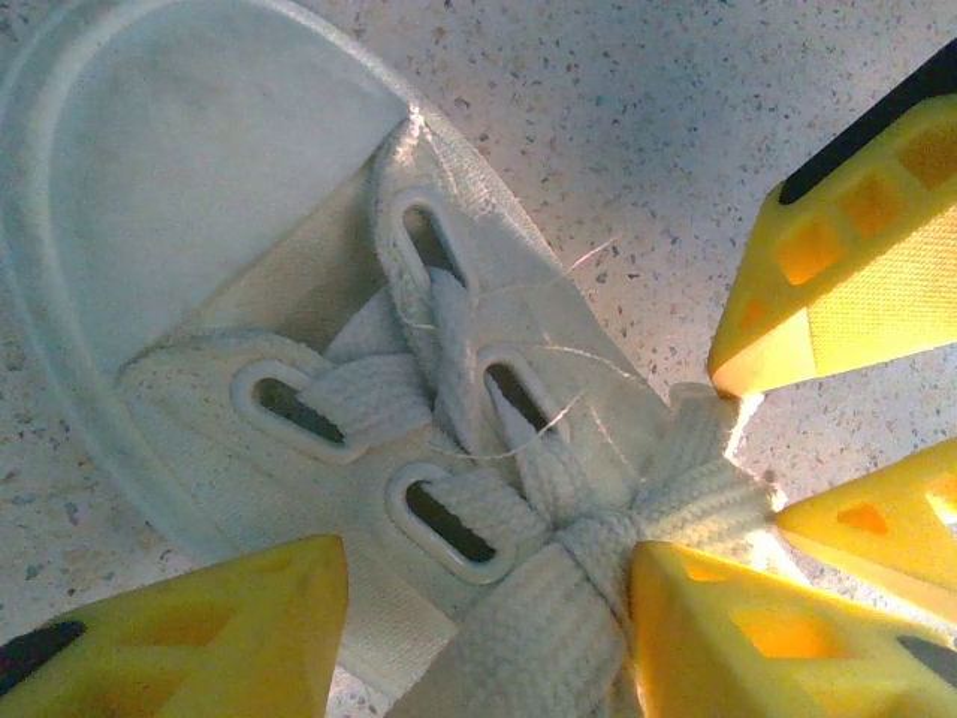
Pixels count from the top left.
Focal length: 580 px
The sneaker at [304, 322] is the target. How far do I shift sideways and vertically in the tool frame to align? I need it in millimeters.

Left 31 millimeters, up 34 millimeters

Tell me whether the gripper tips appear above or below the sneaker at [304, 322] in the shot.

Below

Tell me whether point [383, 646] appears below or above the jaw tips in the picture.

Below

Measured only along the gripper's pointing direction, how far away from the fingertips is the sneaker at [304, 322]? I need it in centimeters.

Around 2.2 centimeters

